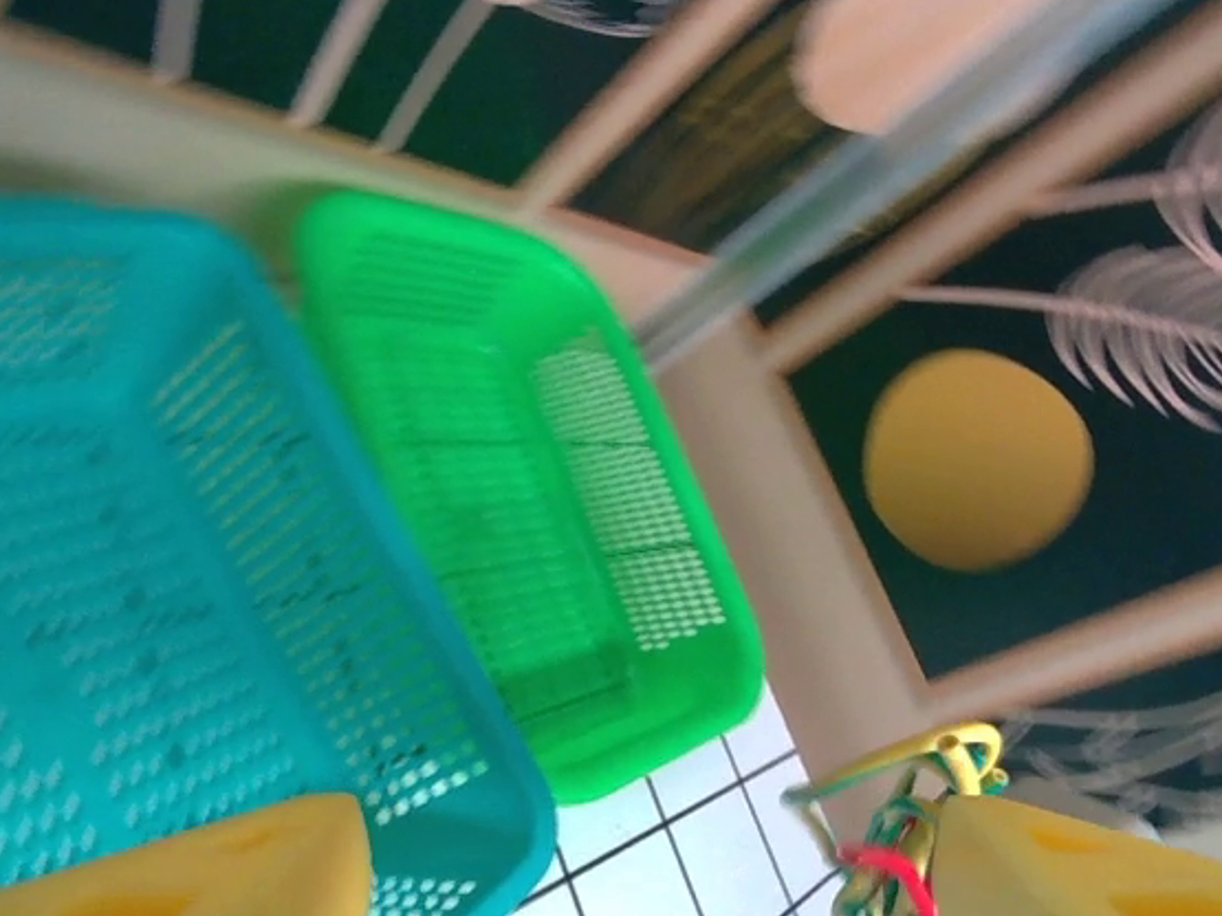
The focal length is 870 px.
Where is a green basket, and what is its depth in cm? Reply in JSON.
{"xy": [483, 364], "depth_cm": 67.6}
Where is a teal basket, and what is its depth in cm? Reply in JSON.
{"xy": [194, 624], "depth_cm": 42.9}
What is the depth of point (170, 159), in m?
0.470
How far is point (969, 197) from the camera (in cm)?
70.4
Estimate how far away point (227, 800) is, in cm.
40.3
